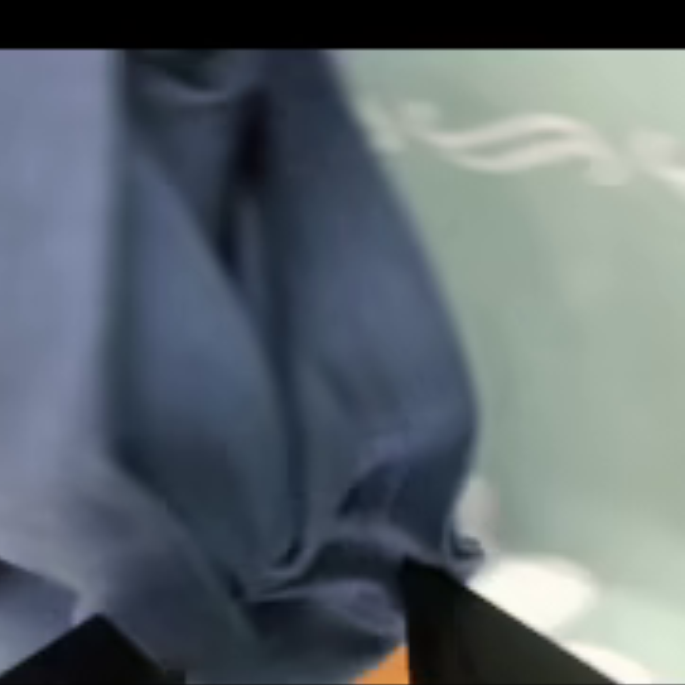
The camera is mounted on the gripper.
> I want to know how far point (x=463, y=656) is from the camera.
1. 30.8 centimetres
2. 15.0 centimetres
2
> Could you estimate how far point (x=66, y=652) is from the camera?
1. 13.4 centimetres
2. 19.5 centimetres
1
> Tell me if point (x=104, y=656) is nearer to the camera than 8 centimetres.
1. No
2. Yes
1
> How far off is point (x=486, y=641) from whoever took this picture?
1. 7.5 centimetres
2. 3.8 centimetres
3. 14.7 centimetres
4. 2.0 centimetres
3
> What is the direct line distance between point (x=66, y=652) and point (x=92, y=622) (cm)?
1.3 centimetres.
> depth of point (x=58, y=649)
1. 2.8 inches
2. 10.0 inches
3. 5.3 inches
3
